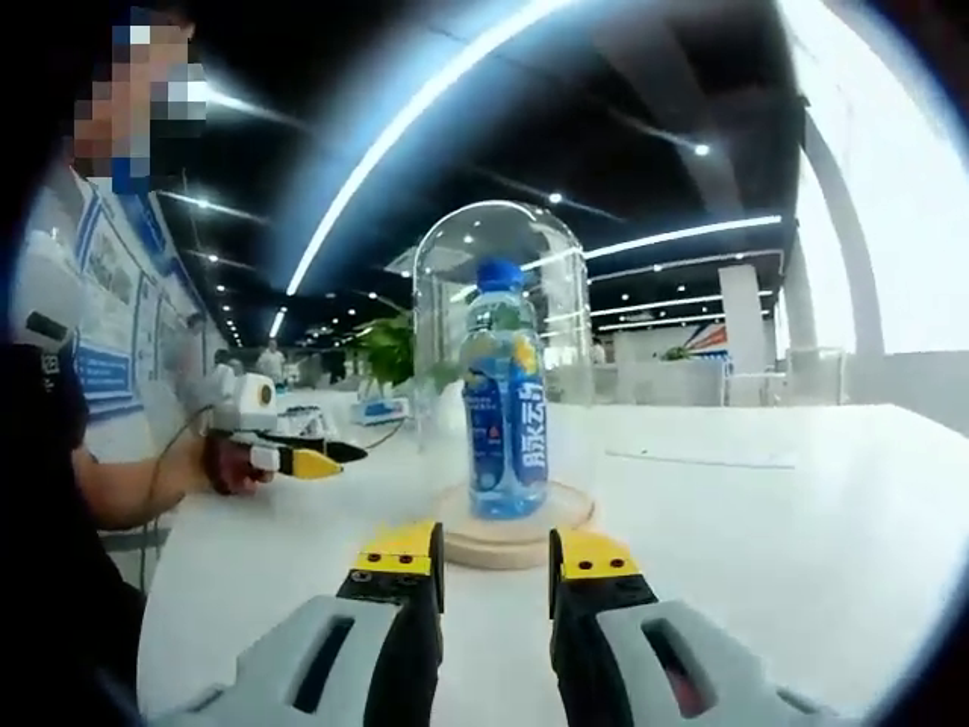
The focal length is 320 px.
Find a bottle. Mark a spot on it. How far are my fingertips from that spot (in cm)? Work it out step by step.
Where the fingertips would meet: pixel (524, 502), depth ≈ 12.8 cm
Bottle: pixel (503, 370), depth ≈ 23.6 cm
Forward = object depth − fingertip depth = 23.6 − 12.8 = 10.8 cm
Right of the fingertips ≈ -0.7 cm
Down from the fingertips ≈ -5.6 cm
Straight-line distance = √(forward² + right² + down²) = √(10.8² + (-0.7)² + (-5.6)²) = 12.2 cm
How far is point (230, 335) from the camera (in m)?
4.136
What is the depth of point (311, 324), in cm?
458.8
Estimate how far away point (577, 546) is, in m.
0.086
